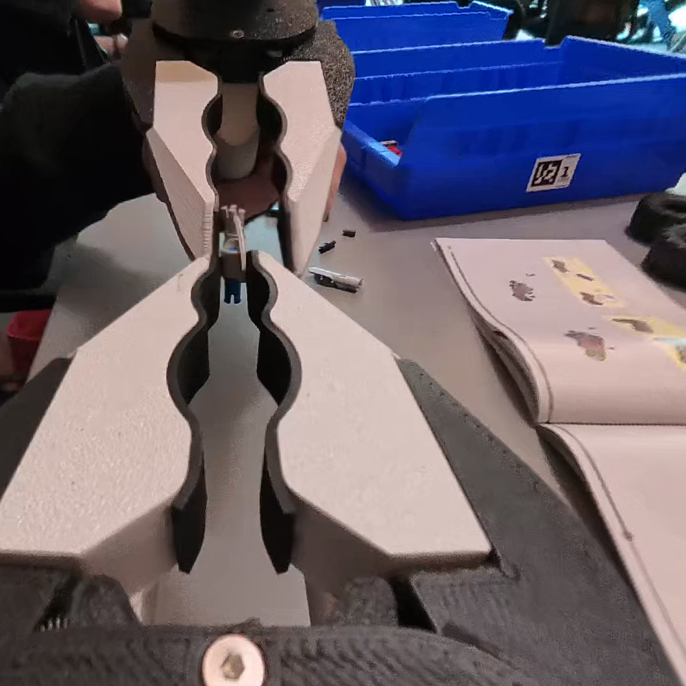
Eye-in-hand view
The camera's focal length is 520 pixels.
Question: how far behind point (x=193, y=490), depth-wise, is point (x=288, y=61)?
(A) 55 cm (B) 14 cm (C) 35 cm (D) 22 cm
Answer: (B)

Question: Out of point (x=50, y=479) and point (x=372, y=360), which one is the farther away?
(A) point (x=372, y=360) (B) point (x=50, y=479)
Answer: (A)

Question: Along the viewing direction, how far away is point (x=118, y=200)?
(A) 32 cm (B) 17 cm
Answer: (A)

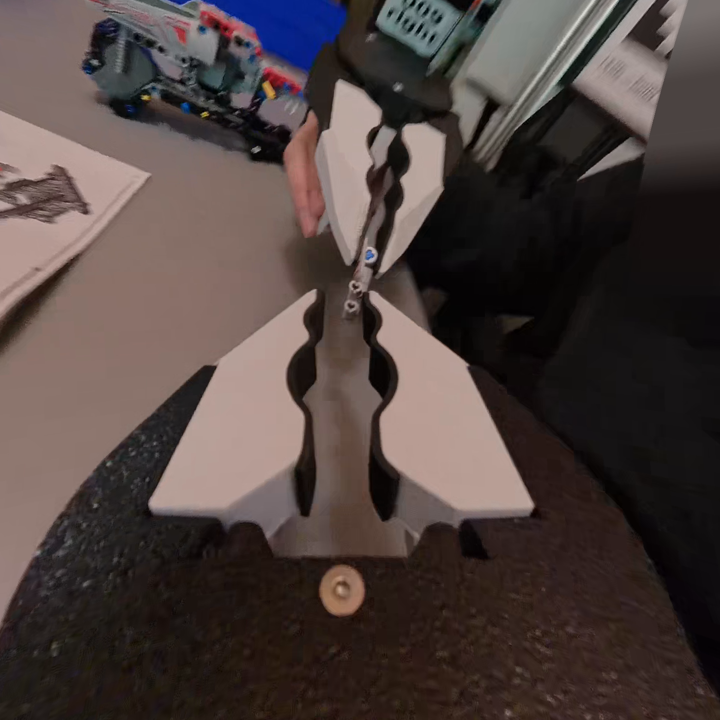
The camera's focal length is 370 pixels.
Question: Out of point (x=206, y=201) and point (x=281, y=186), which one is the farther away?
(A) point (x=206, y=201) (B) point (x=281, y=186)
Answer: (B)

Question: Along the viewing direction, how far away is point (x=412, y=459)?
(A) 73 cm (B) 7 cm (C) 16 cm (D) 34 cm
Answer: (B)

